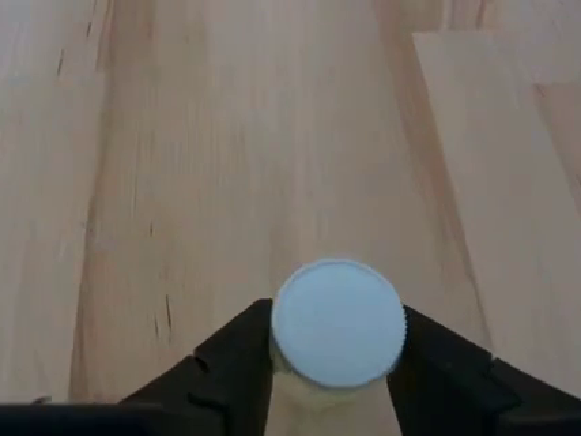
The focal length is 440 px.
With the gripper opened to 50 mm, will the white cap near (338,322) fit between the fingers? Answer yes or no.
Yes.
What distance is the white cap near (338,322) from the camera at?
The white cap near (338,322) sits about 0.085 m away.
